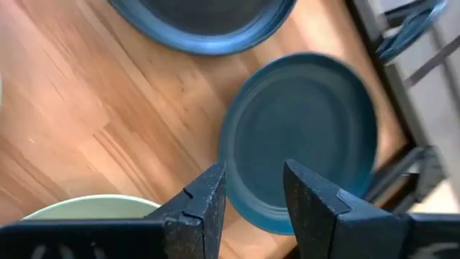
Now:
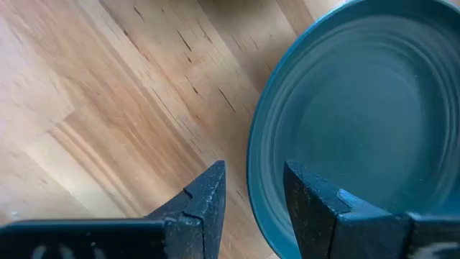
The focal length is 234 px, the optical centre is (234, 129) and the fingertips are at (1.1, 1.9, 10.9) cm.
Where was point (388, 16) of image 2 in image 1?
[308, 65]
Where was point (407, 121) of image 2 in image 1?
[327, 128]
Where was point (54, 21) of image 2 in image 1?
[100, 68]
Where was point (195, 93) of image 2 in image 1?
[186, 111]
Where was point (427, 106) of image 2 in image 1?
[339, 118]
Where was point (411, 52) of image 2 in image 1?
[322, 85]
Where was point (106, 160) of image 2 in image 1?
[129, 154]
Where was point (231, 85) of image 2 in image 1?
[209, 105]
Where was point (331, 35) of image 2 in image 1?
[272, 74]
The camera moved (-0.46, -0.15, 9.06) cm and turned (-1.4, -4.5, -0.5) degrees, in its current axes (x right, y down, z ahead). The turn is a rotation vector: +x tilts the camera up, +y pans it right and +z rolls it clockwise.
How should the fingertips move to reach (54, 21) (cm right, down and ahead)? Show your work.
Match in image 1: (100, 68)
Lens distortion: small
With the camera's turn undone = (100, 68) rotated by (1.4, 4.5, 0.5) degrees = (123, 63)
Parallax in x = 123 − 54 = 69 px
Pixels from centre = 123 − 234 = -111 px
Depth = (focal length × move right − pixels from centre × move ahead) / parallax = (234 × (-0.46) − (-111) × 9.06) / 69 = (-107.64 − (-1005.66)) / 69 = 898.02 / 69 = 13.0 cm
Right of the camera = (x − centre x) × depth / focal length = (54 − 234) × 13.0 / 234 = -10.0 cm
Down from the camera = (y − centre y) × depth / focal length = (21 − 129) × 13.0 / 234 = -6.0 cm
Offset = (right, down, depth) − fingertips = (-10.0, -6.0, 13.0) − (1.1, 1.9, 10.9) = (-11.1, -7.9, 2.1) cm
Between the fingers? no
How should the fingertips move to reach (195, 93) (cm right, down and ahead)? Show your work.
Match in image 1: (186, 111)
Lens distortion: small
With the camera's turn undone = (186, 111) rotated by (1.4, 4.5, 0.5) degrees = (205, 105)
Parallax in y = 105 − 93 = 12 px
Pixels from centre = 105 − 129 = -24 px
Depth = (focal length × move down − pixels from centre × move ahead) / parallax = (234 × (-0.15) − (-24) × 9.06) / 12 = (-35.1 − (-217.44)) / 12 = 182.34 / 12 = 15.2 cm
Right of the camera = (x − centre x) × depth / focal length = (195 − 234) × 15.2 / 234 = -2.5 cm
Down from the camera = (y − centre y) × depth / focal length = (93 − 129) × 15.2 / 234 = -2.3 cm
Offset = (right, down, depth) − fingertips = (-2.5, -2.3, 15.2) − (1.1, 1.9, 10.9) = (-3.6, -4.2, 4.3) cm
Between the fingers? no
